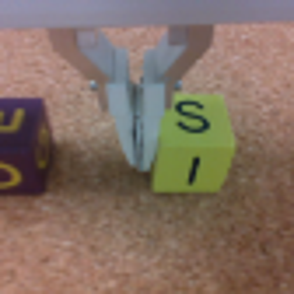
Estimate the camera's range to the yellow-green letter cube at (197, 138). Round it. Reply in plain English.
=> The camera sees the yellow-green letter cube at (197, 138) at a depth of 15 centimetres.
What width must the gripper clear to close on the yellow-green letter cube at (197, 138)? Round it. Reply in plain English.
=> The real-world width of the yellow-green letter cube at (197, 138) is close to 3 centimetres.
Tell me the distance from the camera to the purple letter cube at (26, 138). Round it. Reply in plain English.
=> The distance from the camera to the purple letter cube at (26, 138) comes out to 16 centimetres.
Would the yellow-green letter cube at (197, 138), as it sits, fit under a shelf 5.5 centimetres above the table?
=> Yes
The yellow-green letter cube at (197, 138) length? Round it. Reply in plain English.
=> Lengthwise, the yellow-green letter cube at (197, 138) comes in at around 4 centimetres.
